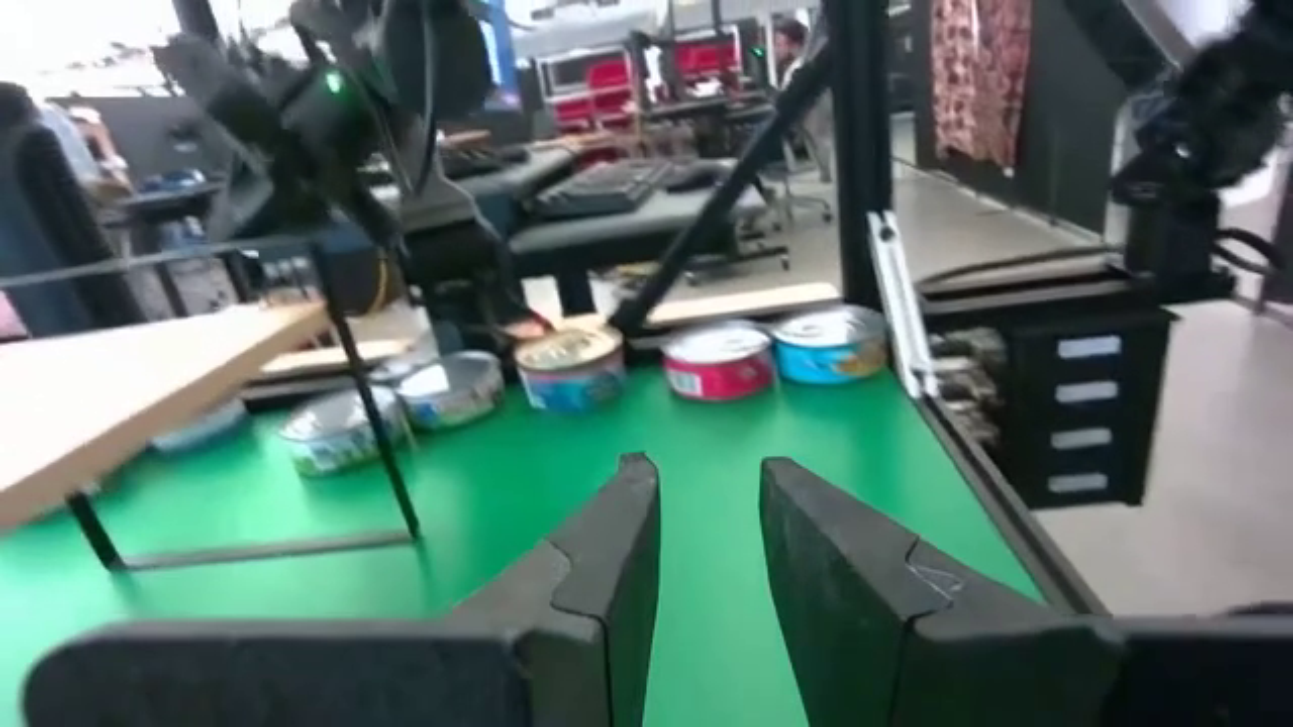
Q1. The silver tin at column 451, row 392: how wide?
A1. 78 mm.

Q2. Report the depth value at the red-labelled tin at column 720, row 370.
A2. 477 mm.

